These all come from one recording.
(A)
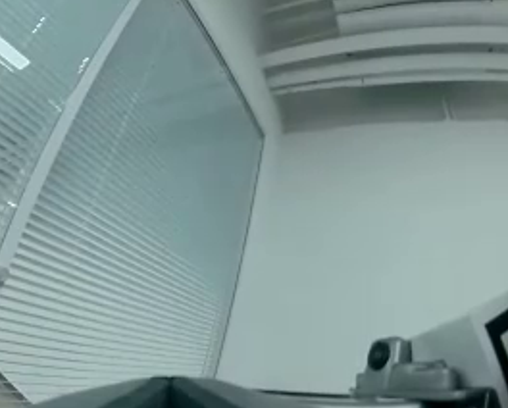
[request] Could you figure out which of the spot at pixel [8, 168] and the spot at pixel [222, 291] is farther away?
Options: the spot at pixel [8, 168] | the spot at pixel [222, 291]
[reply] the spot at pixel [222, 291]
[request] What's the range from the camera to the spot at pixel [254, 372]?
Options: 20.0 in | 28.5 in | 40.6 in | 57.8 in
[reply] 40.6 in
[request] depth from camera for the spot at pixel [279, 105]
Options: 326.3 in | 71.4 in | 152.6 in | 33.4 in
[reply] 71.4 in
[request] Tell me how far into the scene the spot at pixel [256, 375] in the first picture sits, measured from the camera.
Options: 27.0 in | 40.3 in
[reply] 40.3 in
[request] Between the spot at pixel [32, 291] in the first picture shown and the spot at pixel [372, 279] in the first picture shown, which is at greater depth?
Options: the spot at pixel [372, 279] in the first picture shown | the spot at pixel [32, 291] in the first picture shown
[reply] the spot at pixel [372, 279] in the first picture shown
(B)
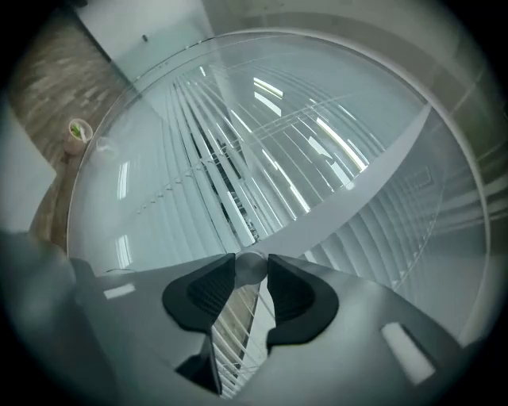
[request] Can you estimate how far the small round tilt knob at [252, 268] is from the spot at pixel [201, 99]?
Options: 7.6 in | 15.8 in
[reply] 15.8 in
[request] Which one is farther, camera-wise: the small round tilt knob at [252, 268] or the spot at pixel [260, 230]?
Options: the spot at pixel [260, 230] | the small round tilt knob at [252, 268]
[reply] the spot at pixel [260, 230]
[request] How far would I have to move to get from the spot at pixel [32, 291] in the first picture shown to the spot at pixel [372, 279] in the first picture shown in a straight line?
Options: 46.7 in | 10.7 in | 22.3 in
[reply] 46.7 in
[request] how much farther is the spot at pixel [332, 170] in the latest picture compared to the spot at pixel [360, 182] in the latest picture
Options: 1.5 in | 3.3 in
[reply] 1.5 in
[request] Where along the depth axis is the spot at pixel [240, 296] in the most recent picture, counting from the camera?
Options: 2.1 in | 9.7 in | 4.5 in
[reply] 4.5 in
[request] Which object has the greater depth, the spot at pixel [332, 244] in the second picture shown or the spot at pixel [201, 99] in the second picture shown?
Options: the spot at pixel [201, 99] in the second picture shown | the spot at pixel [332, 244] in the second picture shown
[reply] the spot at pixel [201, 99] in the second picture shown
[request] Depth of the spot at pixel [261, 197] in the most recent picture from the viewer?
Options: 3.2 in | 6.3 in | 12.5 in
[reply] 6.3 in
